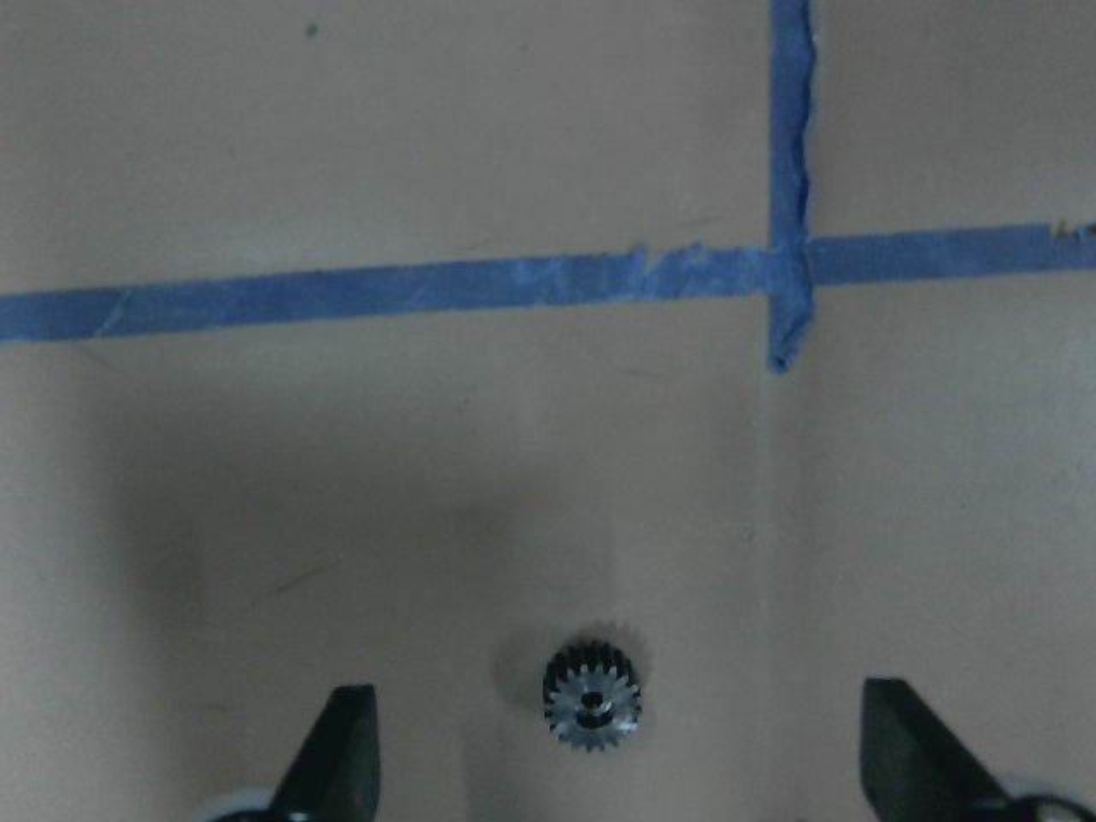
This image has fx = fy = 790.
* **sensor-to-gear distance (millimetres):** 176
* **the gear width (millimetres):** 21
